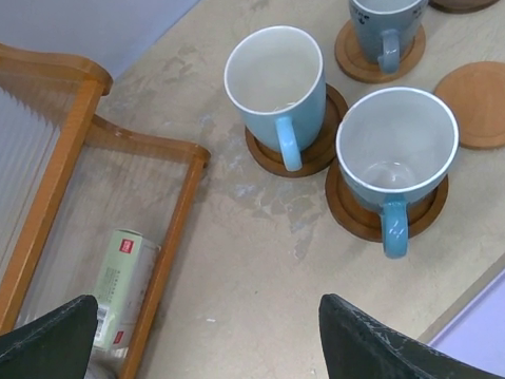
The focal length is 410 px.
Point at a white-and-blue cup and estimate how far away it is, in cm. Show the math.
Pixel: (274, 78)
Opposite edges: (240, 42), (321, 126)
Apparent size = √((321 - 240)² + (126 - 42)²) = 117 px
True size ≈ 10.2 cm
Depth = focal length × true size / apparent size = 410 × 10.2 / 117 = 35.7 cm
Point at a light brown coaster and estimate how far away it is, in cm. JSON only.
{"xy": [492, 98], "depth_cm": 38.1}
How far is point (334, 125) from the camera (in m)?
0.41
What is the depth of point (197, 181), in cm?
43.1
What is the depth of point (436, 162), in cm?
30.9
